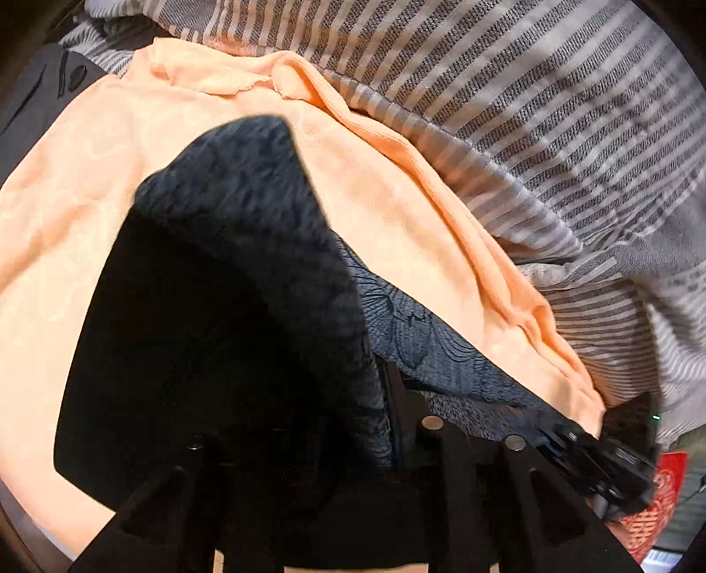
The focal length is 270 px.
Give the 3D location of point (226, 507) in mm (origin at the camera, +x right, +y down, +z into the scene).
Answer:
(-30, 48, 45)

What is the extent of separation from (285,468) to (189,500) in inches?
1.08

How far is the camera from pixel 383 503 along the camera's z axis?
0.168 feet

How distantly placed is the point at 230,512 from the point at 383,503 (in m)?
0.036

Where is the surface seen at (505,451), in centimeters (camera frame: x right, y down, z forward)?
(4.5, 4.4, 6.3)

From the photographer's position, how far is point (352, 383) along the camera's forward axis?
0.078m

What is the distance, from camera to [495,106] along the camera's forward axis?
0.080 meters

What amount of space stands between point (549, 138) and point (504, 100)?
2.6cm

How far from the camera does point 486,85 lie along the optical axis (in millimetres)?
73

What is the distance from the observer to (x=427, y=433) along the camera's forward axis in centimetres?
7.2

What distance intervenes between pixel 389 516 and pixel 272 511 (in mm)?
27

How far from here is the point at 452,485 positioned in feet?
0.170

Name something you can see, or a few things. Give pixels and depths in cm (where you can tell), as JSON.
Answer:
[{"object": "grey striped quilt", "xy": [552, 110], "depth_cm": 6.7}, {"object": "pants", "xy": [247, 265]}, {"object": "orange sheet", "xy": [397, 212]}, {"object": "red cushion", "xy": [653, 507]}]

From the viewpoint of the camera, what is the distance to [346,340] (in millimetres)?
78

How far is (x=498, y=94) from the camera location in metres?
0.074
